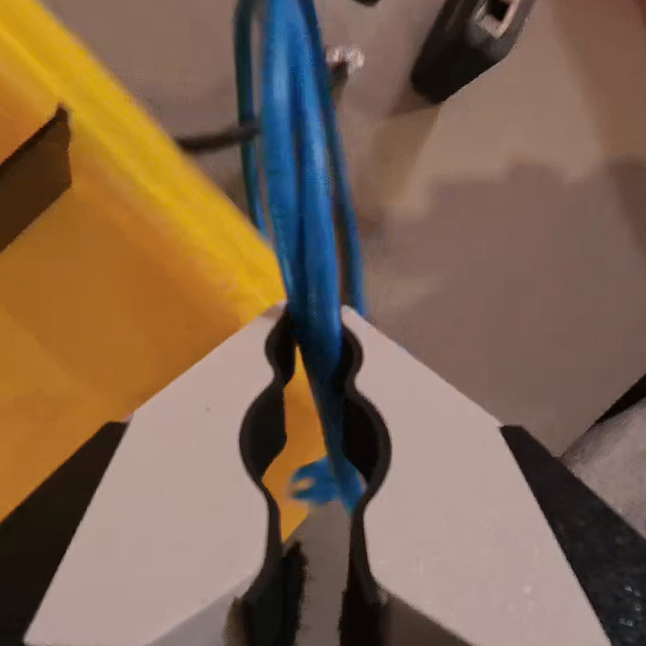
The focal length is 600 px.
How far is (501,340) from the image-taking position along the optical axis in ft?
1.014

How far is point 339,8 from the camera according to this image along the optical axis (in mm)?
280

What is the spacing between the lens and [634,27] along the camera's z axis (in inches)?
13.06

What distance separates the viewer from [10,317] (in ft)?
0.777

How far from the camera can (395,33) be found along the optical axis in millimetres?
289

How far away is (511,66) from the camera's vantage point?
12.16 inches
